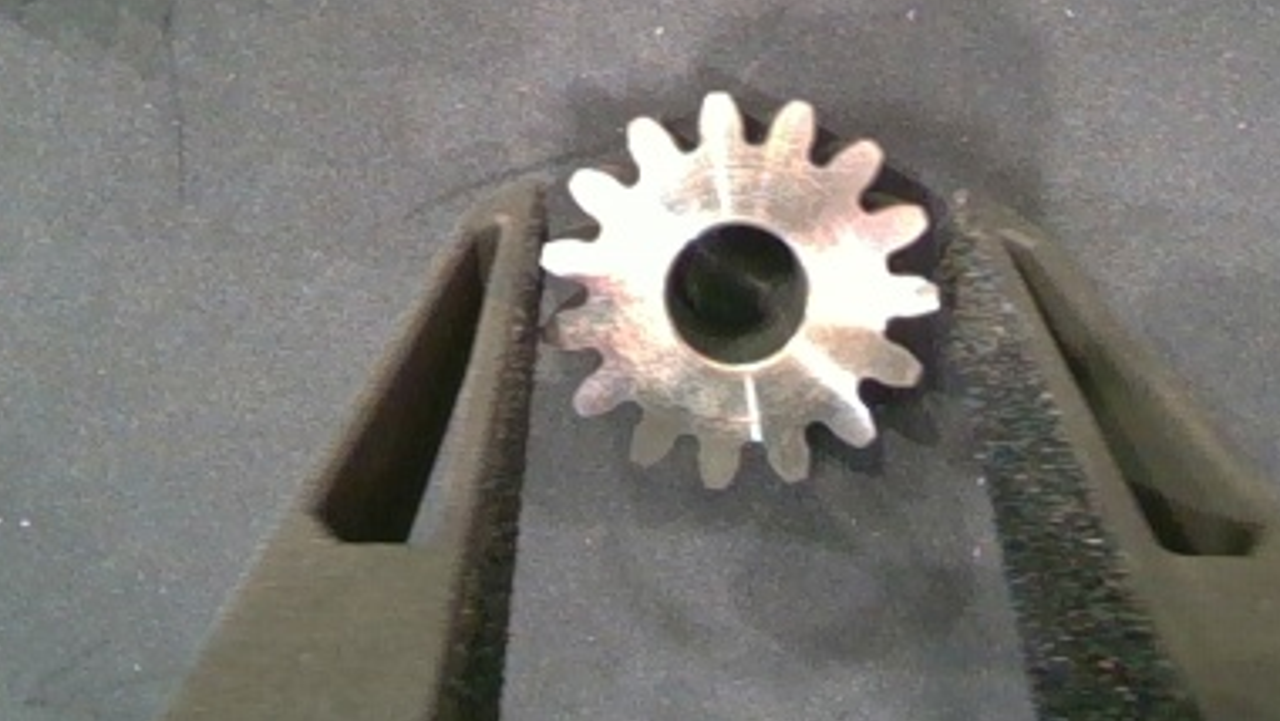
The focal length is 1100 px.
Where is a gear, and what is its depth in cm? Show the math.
Pixel: (746, 294)
Endpoints: (717, 94), (761, 445)
Size in pixels = sqrt((761 - 717)^2 + (445 - 94)^2) = 354 px
True size: about 3.9 cm
Depth = focal length * true size / size in pixels = 1100 * 3.9 / 354 = 12.1 cm
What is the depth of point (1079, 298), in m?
0.104
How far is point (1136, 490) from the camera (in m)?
0.090
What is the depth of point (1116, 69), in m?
0.134
